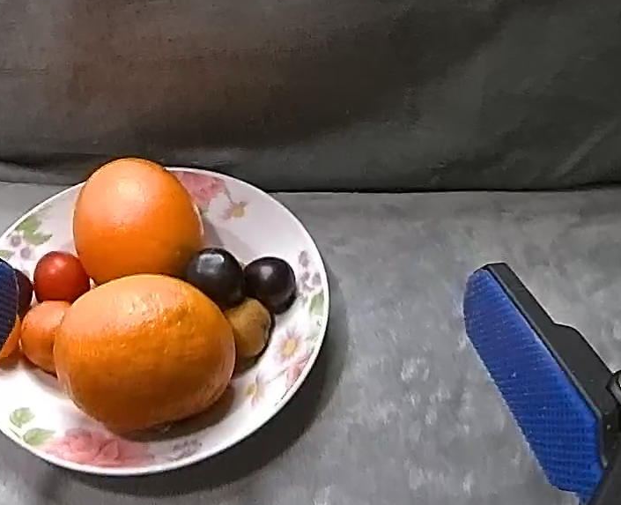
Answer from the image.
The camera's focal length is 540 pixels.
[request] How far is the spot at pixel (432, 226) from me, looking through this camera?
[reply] 0.31 m
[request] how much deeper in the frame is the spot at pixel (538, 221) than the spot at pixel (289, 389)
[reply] 0.09 m
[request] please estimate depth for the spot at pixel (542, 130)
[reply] 0.30 m
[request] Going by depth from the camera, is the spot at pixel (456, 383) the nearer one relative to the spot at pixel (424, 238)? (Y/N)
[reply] Y
